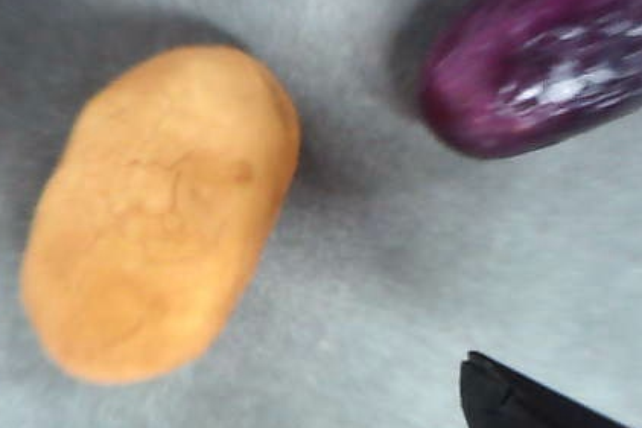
Query: Drawing a vertical line through the orange-brown potato, how many of the purple eggplant and the orange-brown potato lie strictly to its left in the picture: one or none?
Result: none
Query: Which way, left or right, should the view swing so the shot moves off the orange-brown potato and onto the purple eggplant?
Result: right
